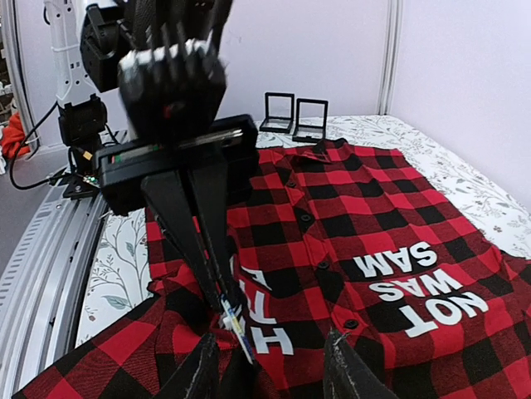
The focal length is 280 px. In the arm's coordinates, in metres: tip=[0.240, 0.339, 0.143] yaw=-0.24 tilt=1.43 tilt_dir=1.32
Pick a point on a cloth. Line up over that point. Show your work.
Cloth: pixel (349, 245)
Going straight down, the gripper lands: below the picture
Error right in the picture ≈ 0.097 m
Error up in the picture ≈ 0.185 m
Picture right, in the arm's axes = (cos(yaw), sin(yaw)) = (cos(-0.24), sin(-0.24)) = (0.971, -0.238)
Picture up, in the arm's axes = (-sin(yaw), cos(yaw)) = (0.238, 0.971)
Move = error right × picture right + error up × picture up = 0.097 × (0.971, -0.238) + 0.185 × (0.238, 0.971) = (0.138, 0.157) m
Goal = tip + move = (0.240, 0.339) + (0.138, 0.157) = (0.378, 0.496) m
Length of the move = √(0.138² + 0.157²) = 0.209 m
Lined up to begin with (within 0.02 m)? 0.209 ≥ 0.02, so no
